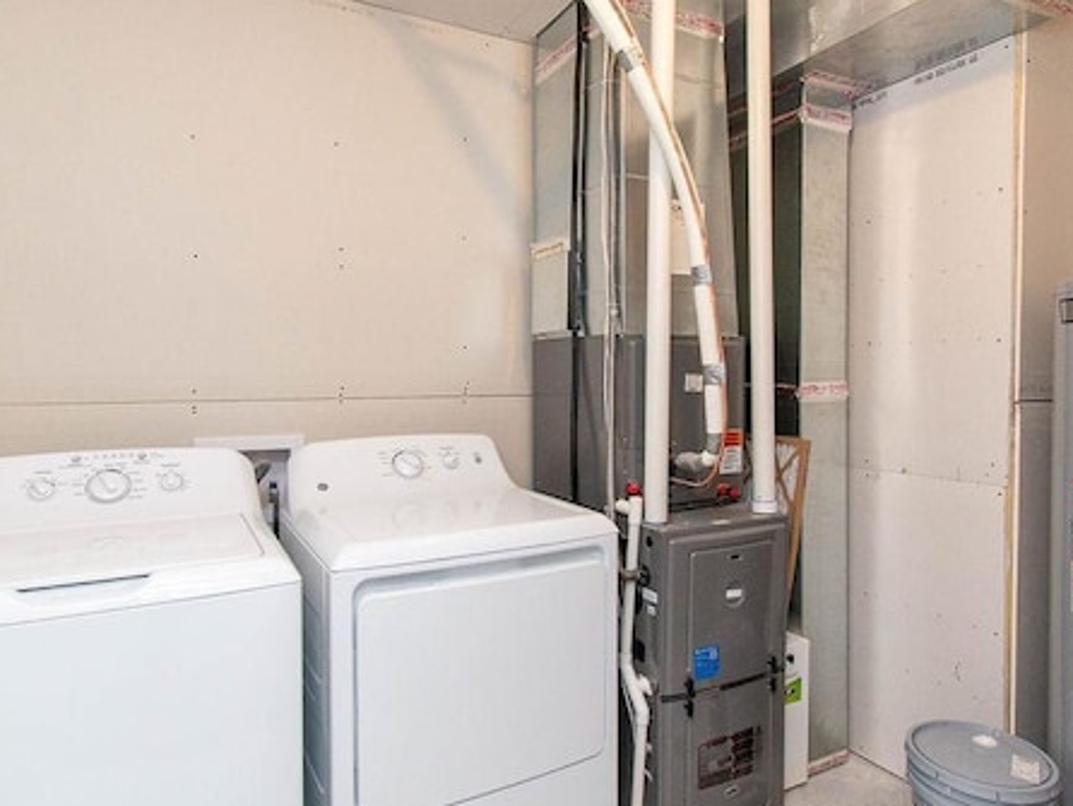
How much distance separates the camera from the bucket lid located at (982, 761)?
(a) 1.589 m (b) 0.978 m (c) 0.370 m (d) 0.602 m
a
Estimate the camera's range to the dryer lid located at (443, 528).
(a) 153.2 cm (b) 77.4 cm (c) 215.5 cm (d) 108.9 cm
a
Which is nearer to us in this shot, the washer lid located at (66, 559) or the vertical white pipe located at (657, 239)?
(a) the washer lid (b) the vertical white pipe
a
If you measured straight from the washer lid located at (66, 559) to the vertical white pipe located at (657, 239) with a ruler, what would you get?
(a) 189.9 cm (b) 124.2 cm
b
